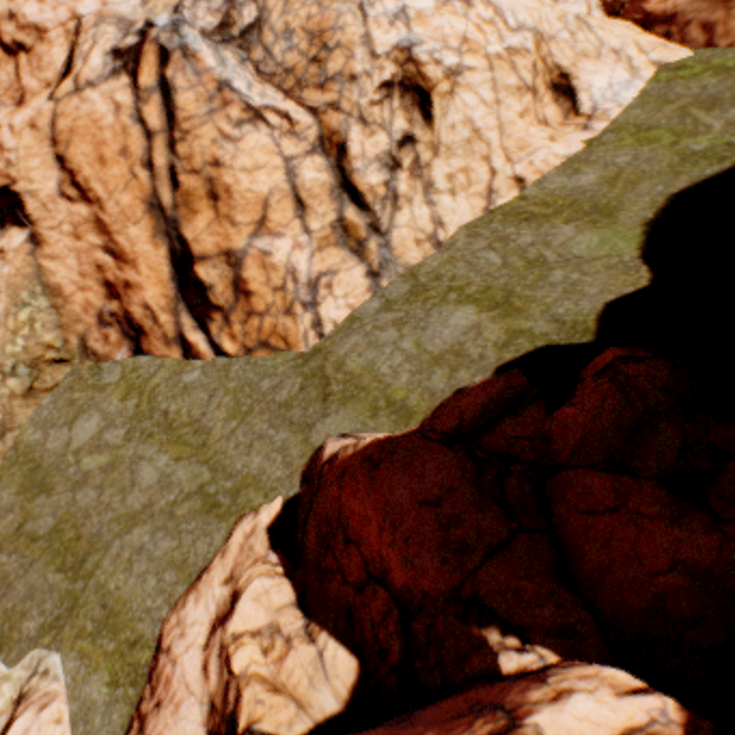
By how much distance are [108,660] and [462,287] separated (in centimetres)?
954

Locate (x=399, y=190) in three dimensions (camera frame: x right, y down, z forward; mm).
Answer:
(709, -4075, 15485)

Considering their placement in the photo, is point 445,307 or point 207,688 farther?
point 445,307

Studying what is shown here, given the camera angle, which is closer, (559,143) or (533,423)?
(533,423)

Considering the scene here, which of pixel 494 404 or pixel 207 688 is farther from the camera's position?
pixel 494 404

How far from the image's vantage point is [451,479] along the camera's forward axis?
409 inches

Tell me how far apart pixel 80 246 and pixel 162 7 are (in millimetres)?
6311

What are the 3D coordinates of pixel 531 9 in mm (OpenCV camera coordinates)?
(3989, -8758, 16259)

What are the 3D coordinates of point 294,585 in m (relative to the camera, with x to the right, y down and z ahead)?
(-1.22, 3.32, 11.43)

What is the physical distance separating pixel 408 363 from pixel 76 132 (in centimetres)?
986

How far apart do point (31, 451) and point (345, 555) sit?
9.37m

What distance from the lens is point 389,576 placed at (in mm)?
9915

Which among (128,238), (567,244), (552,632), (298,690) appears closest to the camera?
(552,632)

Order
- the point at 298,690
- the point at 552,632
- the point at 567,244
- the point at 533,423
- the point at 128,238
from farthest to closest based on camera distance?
the point at 128,238 → the point at 567,244 → the point at 533,423 → the point at 298,690 → the point at 552,632

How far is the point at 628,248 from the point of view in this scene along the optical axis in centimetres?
1401

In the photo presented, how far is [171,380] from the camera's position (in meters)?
16.3

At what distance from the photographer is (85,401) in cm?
1682

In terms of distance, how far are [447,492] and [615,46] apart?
14.0 m

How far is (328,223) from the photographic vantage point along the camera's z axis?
15.3 m

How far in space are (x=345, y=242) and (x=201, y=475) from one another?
5.91 meters

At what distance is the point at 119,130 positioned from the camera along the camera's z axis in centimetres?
1532

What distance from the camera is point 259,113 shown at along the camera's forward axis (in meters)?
14.4

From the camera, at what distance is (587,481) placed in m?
9.83
